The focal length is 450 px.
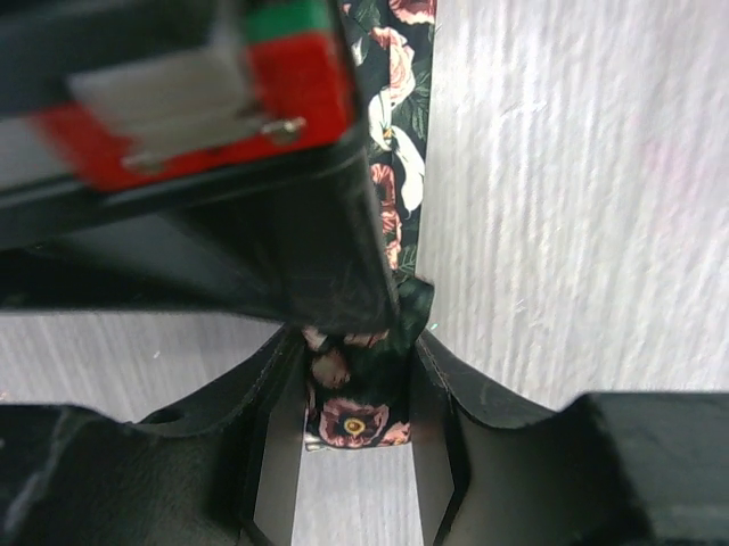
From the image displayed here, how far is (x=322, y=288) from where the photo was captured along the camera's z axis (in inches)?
3.38

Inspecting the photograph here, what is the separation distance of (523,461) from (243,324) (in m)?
0.118

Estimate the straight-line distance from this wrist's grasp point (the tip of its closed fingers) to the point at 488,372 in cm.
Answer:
5.4

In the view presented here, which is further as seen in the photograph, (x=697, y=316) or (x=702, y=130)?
(x=697, y=316)

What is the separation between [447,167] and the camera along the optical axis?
5.18 inches

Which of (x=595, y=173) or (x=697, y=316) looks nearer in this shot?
(x=595, y=173)

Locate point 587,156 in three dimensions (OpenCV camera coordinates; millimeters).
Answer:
(66, -35, 132)

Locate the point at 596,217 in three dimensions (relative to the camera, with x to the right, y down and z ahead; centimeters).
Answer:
(7.3, -1.8, 14.1)

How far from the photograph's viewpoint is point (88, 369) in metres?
0.154

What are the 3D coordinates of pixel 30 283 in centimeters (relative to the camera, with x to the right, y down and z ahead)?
(-5.3, 0.1, 7.0)

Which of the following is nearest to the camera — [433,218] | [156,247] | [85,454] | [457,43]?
[85,454]

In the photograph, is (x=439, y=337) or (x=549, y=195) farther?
(x=439, y=337)

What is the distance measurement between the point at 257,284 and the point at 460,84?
0.265 feet

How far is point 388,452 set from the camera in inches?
7.05

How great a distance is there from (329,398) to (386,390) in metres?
0.017

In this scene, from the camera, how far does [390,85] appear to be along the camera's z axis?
11.0 centimetres

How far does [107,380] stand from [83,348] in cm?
1.4

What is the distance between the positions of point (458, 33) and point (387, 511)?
0.607 feet

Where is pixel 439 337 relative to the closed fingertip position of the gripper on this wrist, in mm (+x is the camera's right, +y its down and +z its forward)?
(29, 3, 8)

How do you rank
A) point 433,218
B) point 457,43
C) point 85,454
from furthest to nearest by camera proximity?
point 433,218, point 457,43, point 85,454

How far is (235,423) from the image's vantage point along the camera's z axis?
6.5 cm

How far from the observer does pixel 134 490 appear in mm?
42

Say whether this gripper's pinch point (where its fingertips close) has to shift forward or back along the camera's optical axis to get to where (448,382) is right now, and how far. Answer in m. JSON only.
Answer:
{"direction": "back", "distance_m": 0.059}

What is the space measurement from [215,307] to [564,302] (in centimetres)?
11.8

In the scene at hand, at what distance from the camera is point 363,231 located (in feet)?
0.230

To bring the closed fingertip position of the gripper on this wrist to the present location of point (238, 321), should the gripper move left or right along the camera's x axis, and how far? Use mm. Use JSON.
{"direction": "left", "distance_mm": 39}

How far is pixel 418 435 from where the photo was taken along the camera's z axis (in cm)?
10.9
